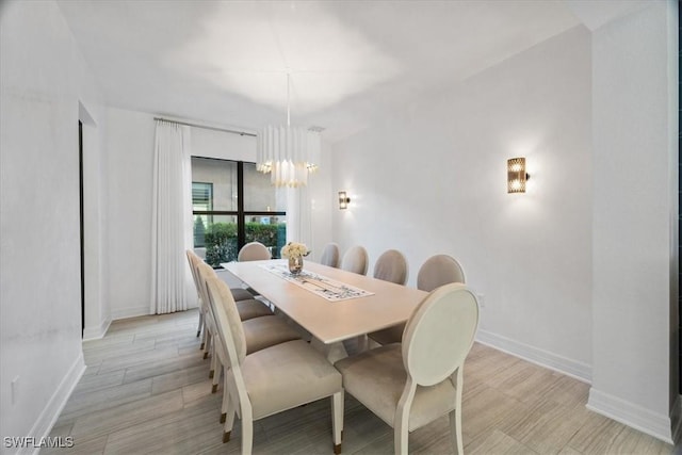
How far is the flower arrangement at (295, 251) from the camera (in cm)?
276.6
